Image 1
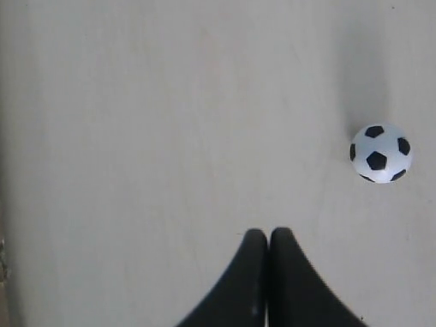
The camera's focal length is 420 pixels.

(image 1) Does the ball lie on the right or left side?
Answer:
Right.
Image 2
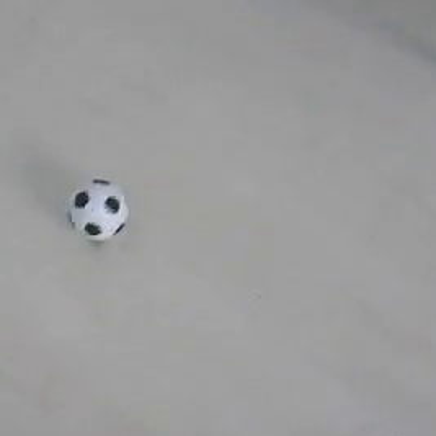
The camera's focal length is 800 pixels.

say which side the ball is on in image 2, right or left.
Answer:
Left.
